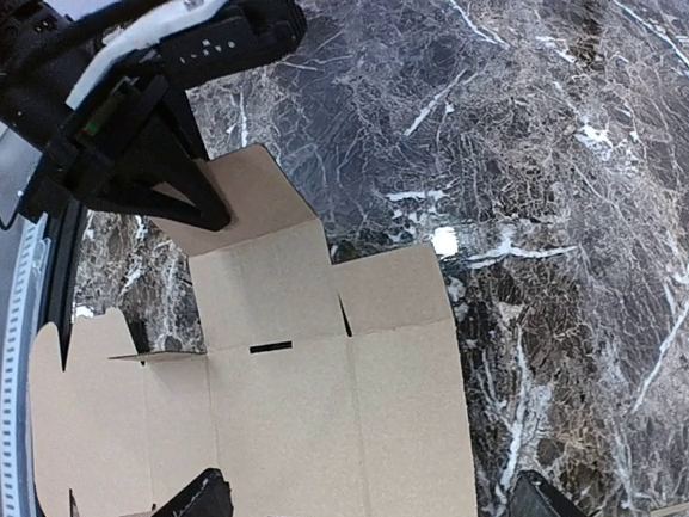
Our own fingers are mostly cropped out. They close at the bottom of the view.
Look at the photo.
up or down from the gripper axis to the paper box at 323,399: down
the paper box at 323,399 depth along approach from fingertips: 11 cm
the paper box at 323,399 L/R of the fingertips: left
